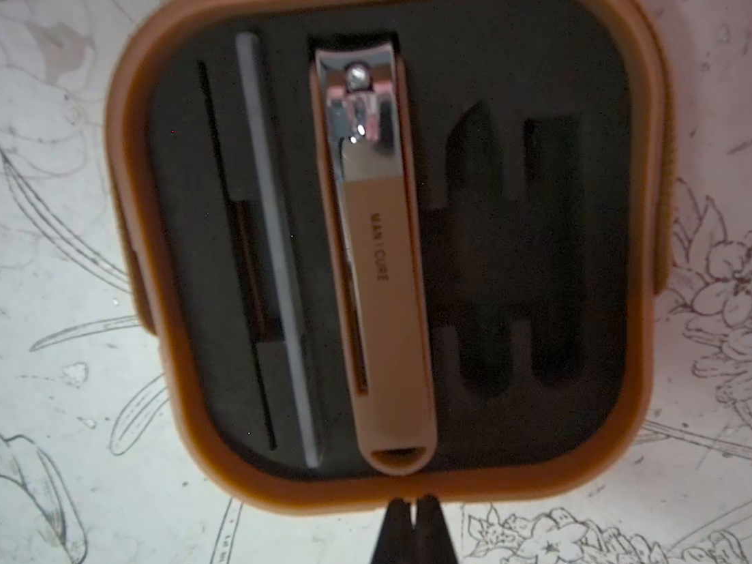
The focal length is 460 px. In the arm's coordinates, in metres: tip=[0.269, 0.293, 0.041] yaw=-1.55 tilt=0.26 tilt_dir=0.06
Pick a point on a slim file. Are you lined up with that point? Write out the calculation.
Slim file: pixel (275, 261)
Where the gripper would land: (415, 484)
Gap right in the picture ≈ -0.030 m
Gap up in the picture ≈ 0.050 m
Picture right, in the arm's axes = (cos(yaw), sin(yaw)) = (cos(-1.55), sin(-1.55)) = (0.021, -1.000)
Picture up, in the arm's axes = (-sin(yaw), cos(yaw)) = (1.000, 0.021)
Move = gap right × picture right + gap up × picture up = -0.030 × (0.021, -1.000) + 0.050 × (1.000, 0.021) = (0.049, 0.031) m
Target = tip + move = (0.269, 0.293) + (0.049, 0.031) = (0.318, 0.324) m
Length of the move = √(0.049² + 0.031²) = 0.058 m
Lined up (within 0.02 m)? 0.058 ≥ 0.02, so no
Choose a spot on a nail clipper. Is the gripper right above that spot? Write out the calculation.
Nail clipper: pixel (377, 261)
Where the gripper would land: (415, 484)
Gap right in the picture ≈ -0.008 m
Gap up in the picture ≈ 0.050 m
Picture right, in the arm's axes = (cos(yaw), sin(yaw)) = (cos(-1.55), sin(-1.55)) = (0.021, -1.000)
Picture up, in the arm's axes = (-sin(yaw), cos(yaw)) = (1.000, 0.021)
Move = gap right × picture right + gap up × picture up = -0.008 × (0.021, -1.000) + 0.050 × (1.000, 0.021) = (0.050, 0.009) m
Target = tip + move = (0.269, 0.293) + (0.050, 0.009) = (0.319, 0.302) m
Length of the move = √(0.050² + 0.009²) = 0.051 m
Lined up (within 0.02 m)? 0.051 ≥ 0.02, so no
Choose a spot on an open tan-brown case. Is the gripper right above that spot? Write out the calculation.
Open tan-brown case: pixel (645, 219)
Where the gripper would land: (415, 484)
Gap right in the picture ≈ 0.048 m
Gap up in the picture ≈ 0.058 m
Picture right, in the arm's axes = (cos(yaw), sin(yaw)) = (cos(-1.55), sin(-1.55)) = (0.021, -1.000)
Picture up, in the arm's axes = (-sin(yaw), cos(yaw)) = (1.000, 0.021)
Move = gap right × picture right + gap up × picture up = 0.048 × (0.021, -1.000) + 0.058 × (1.000, 0.021) = (0.059, -0.047) m
Target = tip + move = (0.269, 0.293) + (0.059, -0.047) = (0.328, 0.246) m
Length of the move = √(0.059² + (-0.047)²) = 0.075 m
Lined up (within 0.02 m)? 0.075 ≥ 0.02, so no
